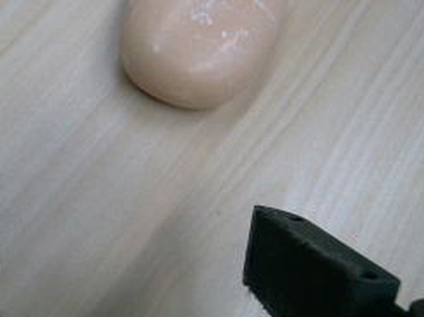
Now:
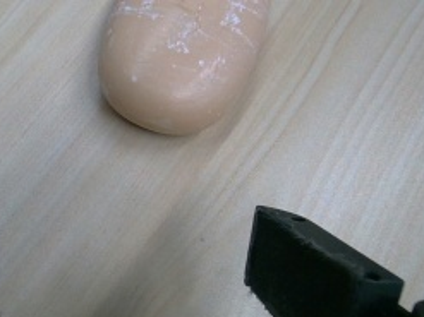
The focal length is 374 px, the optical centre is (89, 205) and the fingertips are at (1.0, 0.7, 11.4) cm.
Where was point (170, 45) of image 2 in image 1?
[194, 16]
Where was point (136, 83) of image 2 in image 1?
[158, 52]
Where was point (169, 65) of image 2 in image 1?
[191, 36]
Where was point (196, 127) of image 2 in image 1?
[216, 100]
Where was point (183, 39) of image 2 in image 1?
[207, 9]
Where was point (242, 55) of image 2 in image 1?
[265, 29]
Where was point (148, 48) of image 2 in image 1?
[171, 18]
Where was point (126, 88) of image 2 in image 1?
[147, 58]
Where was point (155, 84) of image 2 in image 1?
[177, 55]
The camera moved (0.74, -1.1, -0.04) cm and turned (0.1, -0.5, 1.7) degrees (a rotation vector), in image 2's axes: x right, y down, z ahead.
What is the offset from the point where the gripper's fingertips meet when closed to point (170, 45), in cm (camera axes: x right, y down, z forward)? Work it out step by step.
Same point in image 1: (194, 16)
Lens distortion: small
Without the rotation = (194, 16) rotated by (-0.1, 0.5, -1.7) degrees = (192, 13)
Parallax in y = 13 - 45 = -32 px
Pixels from centre = 13 - 205 = -192 px
Depth = (focal length * move down - pixels from centre * move ahead) / parallax = (374 * (-1.1) - (-192) * (-0.04)) / (-32) = (-411.4 - 7.68) / (-32) = -419.08 / (-32) = 13.1 cm
Right of the camera = (x - centre x) * depth / focal length = (170 - 89) * 13.1 / 374 = 2.8 cm
Down from the camera = (y - centre y) * depth / focal length = (45 - 205) * 13.1 / 374 = -5.6 cm
From the fingertips = (right, down, depth) - fingertips = (2.8, -5.6, 13.1) - (1.0, 0.7, 11.4) = (1.8, -6.3, 1.7) cm
Between the fingers? no
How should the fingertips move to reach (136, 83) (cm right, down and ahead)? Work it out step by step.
Same point in image 1: (158, 52)
Lens distortion: small
Without the rotation = (158, 52) rotated by (-0.1, 0.5, -1.7) degrees = (157, 50)
Parallax in y = 50 - 83 = -33 px
Pixels from centre = 50 - 205 = -155 px
Depth = (focal length * move down - pixels from centre * move ahead) / parallax = (374 * (-1.1) - (-155) * (-0.04)) / (-33) = (-411.4 - 6.2) / (-33) = -417.6 / (-33) = 12.7 cm
Right of the camera = (x - centre x) * depth / focal length = (136 - 89) * 12.7 / 374 = 1.6 cm
Down from the camera = (y - centre y) * depth / focal length = (83 - 205) * 12.7 / 374 = -4.1 cm
From the fingertips = (right, down, depth) - fingertips = (1.6, -4.1, 12.7) - (1.0, 0.7, 11.4) = (0.6, -4.8, 1.3) cm
Between the fingers? no
